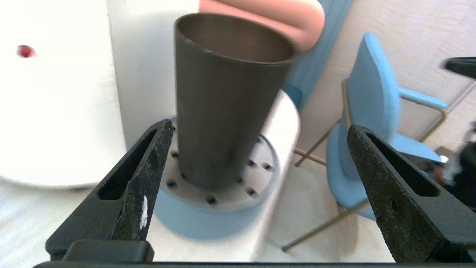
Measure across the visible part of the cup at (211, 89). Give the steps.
Physical size ≈ 13.0 cm
Edge pixels: (178, 163), (244, 19)
Size in pixels = √((244 − 178)² + (163 − 19)²) = 158 px
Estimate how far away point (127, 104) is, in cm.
19.1
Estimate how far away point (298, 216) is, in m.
1.174
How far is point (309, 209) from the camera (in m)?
1.216
